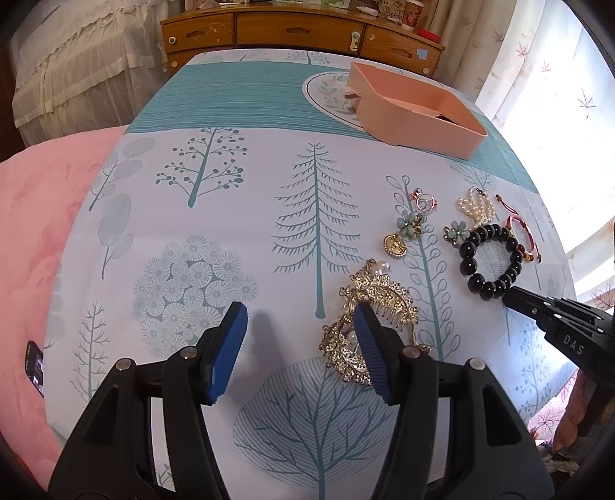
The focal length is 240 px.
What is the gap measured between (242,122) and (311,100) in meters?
0.099

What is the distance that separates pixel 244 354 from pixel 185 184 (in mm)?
143

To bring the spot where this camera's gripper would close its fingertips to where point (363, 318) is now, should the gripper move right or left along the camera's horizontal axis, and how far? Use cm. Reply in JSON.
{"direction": "right", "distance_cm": 2.7}

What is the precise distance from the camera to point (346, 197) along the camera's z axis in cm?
18.7

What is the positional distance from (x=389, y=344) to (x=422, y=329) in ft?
0.270

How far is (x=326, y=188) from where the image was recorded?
190 millimetres

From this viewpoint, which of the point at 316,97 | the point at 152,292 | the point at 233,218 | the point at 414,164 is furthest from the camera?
the point at 316,97

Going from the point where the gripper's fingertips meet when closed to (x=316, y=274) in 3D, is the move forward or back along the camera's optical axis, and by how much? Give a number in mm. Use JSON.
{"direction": "forward", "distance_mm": 23}

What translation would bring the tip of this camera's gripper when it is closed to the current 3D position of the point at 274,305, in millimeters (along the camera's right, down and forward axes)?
(-17, 5, 11)

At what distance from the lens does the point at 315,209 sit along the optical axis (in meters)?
0.178

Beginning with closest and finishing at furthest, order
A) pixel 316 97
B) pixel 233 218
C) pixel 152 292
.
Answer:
1. pixel 152 292
2. pixel 233 218
3. pixel 316 97

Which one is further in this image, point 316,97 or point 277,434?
point 316,97

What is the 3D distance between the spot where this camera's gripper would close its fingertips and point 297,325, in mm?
17

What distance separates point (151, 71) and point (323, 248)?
1.195 m

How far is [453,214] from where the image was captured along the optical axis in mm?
193

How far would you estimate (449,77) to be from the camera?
67.1 centimetres

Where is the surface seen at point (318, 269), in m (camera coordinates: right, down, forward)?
(0.011, 0.018, 0.155)

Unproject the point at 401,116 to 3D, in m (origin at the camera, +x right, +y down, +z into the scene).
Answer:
(0.100, -0.125, 0.198)

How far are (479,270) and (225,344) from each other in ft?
0.680

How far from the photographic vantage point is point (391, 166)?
0.699ft

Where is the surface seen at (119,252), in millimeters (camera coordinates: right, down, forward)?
(-142, 9, 144)

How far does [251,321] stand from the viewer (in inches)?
5.31

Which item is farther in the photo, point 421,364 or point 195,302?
point 195,302

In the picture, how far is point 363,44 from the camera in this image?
0.656 metres

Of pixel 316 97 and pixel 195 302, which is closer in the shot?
pixel 195 302

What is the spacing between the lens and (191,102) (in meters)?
0.246
